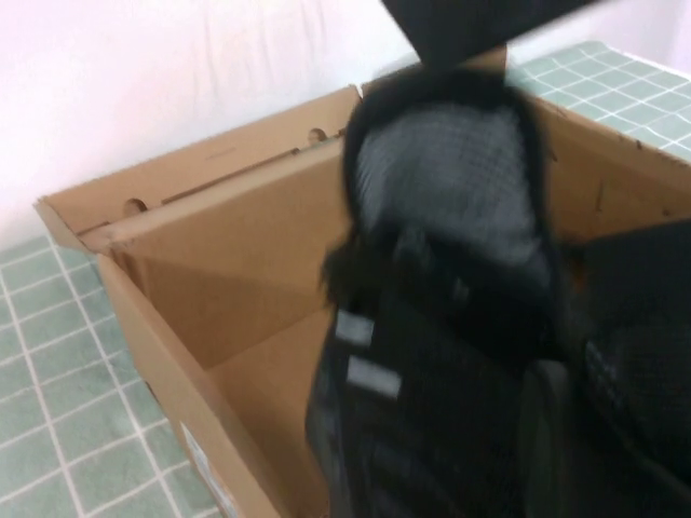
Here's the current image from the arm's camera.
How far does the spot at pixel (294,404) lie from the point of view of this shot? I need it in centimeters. The camera is 42.8 centimeters from the spot at pixel (294,404).
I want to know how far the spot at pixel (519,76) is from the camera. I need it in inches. 31.4 inches or so.
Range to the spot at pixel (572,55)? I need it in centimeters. I'd say 83.2 centimeters.
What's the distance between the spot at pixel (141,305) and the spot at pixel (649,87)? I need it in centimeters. Close to 65.5 centimeters.
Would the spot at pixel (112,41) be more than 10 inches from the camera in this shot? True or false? true
